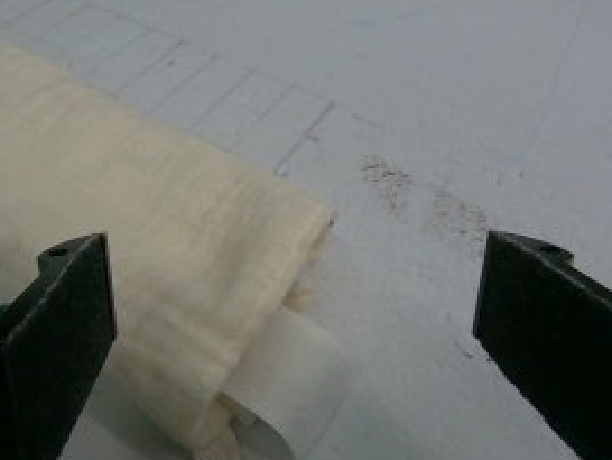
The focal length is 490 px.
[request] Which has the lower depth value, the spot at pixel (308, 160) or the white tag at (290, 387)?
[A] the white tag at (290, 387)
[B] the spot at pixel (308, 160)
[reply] A
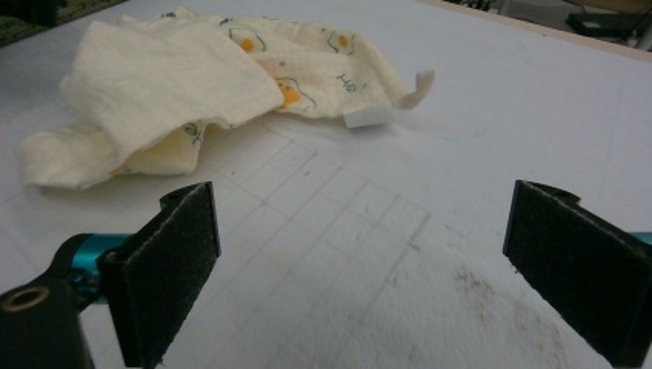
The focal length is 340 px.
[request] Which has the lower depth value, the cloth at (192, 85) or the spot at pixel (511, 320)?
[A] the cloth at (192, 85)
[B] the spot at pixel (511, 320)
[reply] B
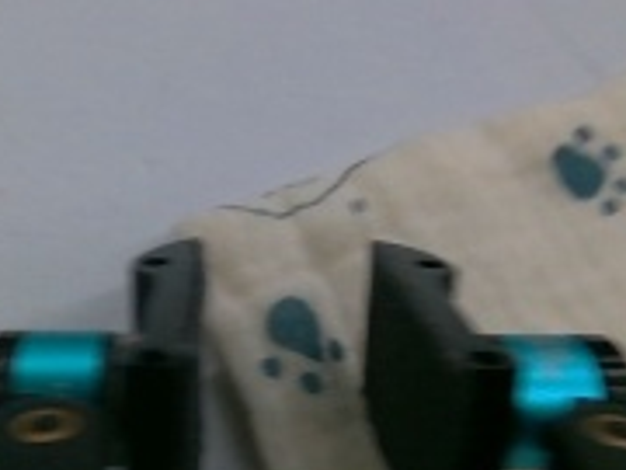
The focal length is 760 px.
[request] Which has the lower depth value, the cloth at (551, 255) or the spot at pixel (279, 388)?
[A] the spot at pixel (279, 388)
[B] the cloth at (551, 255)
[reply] A
